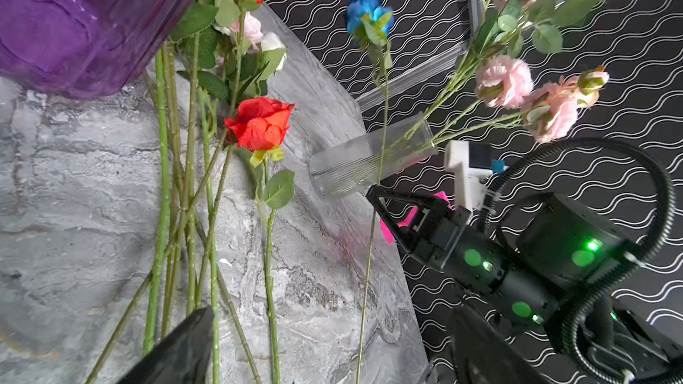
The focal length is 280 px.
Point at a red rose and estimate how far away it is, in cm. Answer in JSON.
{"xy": [258, 125], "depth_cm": 28.5}
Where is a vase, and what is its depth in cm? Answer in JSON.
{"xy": [344, 168], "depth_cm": 45.7}
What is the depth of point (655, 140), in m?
0.584
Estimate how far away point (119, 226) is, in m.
0.199
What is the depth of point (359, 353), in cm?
41.2
